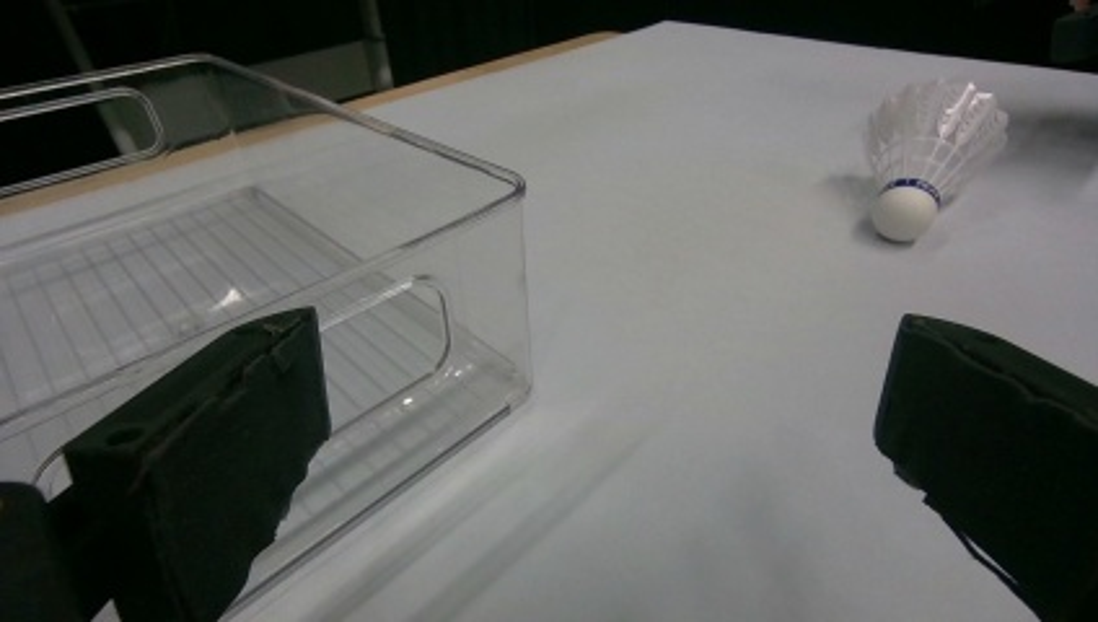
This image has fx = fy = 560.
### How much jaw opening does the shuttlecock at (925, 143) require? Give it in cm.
7.8 cm

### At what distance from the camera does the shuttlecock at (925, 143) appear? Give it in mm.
268 mm

